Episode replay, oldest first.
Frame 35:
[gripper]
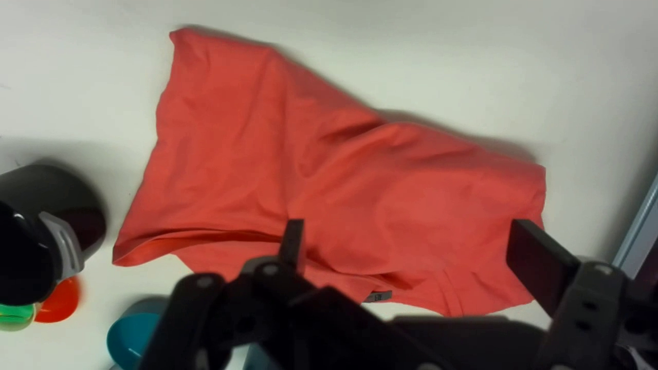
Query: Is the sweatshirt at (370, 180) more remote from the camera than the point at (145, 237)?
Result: no
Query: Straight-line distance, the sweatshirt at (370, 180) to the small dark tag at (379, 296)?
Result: It's about 6.0 inches.
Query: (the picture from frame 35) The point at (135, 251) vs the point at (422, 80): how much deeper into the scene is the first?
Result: Something like 2.3 inches.
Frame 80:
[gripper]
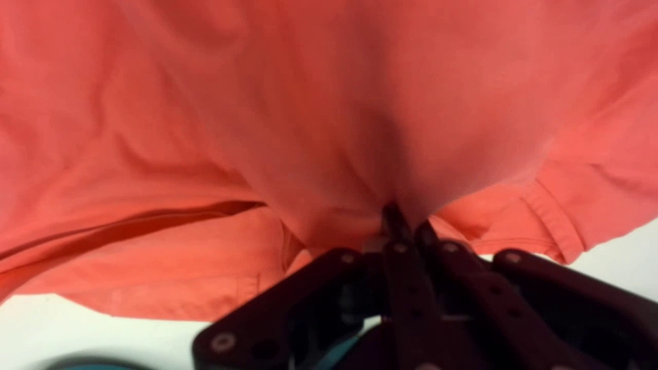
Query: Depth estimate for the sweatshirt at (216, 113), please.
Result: Approximately 5.8 inches.
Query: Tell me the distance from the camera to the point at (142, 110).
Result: Its depth is about 6.7 inches.
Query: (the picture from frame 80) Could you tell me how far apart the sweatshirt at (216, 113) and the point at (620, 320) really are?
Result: Roughly 5.6 inches.
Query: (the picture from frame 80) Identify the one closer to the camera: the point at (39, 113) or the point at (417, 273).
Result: Closer: the point at (417, 273)
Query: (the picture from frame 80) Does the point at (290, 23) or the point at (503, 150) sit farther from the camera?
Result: The point at (503, 150), it's more distant.
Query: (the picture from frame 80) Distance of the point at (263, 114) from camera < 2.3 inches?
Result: no
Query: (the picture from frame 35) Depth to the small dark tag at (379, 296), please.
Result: I'd estimate 16.1 inches.
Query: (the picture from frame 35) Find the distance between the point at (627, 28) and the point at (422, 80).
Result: I'd say 6.6 inches.
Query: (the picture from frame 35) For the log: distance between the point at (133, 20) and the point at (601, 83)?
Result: Close to 16.0 inches.
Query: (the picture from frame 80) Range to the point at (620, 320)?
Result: 3.7 inches from the camera.
